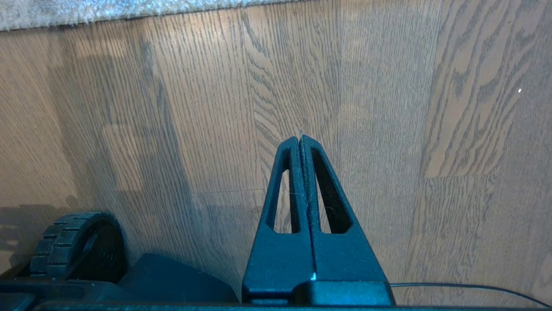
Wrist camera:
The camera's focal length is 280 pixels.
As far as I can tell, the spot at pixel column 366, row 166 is 429 mm from the camera.
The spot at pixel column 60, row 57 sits 377 mm from the camera.
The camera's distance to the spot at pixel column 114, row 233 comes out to 474 mm.
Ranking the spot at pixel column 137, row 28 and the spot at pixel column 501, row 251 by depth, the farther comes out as the spot at pixel column 501, row 251.
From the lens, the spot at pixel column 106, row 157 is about 440 mm away.
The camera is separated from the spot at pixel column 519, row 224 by 477 mm.
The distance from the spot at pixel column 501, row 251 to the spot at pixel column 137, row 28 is 690 mm.
